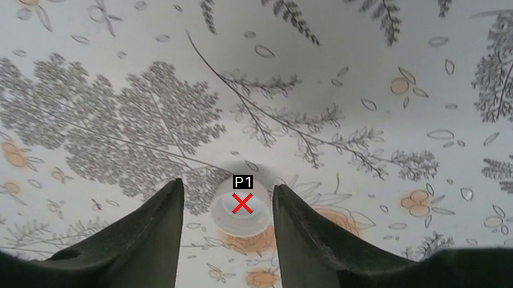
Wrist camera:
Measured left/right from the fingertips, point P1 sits 7 mm to the right.
